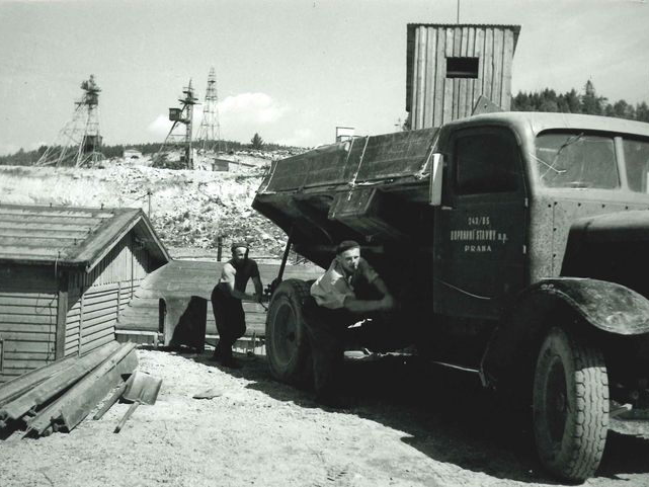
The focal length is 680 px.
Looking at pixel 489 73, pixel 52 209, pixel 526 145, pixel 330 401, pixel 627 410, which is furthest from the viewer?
pixel 489 73

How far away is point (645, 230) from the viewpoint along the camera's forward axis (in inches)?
159

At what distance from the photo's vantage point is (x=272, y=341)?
7.87m

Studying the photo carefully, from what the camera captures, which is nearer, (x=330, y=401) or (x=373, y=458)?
(x=373, y=458)

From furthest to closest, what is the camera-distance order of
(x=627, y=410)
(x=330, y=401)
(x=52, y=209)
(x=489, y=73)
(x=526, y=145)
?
(x=489, y=73) > (x=52, y=209) > (x=330, y=401) > (x=526, y=145) > (x=627, y=410)

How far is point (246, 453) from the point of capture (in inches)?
188

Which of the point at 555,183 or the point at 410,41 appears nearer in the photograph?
the point at 555,183

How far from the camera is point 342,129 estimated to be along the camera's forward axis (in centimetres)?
812

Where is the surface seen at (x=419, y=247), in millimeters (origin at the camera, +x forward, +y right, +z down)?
(6101, 859, 37)

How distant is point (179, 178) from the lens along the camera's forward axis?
42.4 metres

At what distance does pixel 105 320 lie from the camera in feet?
39.9

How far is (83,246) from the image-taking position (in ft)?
35.0

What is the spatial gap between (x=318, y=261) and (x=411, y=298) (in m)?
2.76

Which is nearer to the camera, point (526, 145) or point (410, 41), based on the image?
point (526, 145)

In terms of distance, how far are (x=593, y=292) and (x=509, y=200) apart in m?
1.10

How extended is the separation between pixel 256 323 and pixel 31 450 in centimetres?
777

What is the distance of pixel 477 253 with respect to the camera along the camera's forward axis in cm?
512

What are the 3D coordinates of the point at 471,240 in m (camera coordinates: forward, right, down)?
(5.16, 1.12, -0.02)

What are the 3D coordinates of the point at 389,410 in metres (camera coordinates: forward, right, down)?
(6.19, 0.59, 1.53)

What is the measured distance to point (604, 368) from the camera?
13.0ft

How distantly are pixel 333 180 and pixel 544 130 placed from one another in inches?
104

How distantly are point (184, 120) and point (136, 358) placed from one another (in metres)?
60.2

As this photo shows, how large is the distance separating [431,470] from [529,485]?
0.64 metres
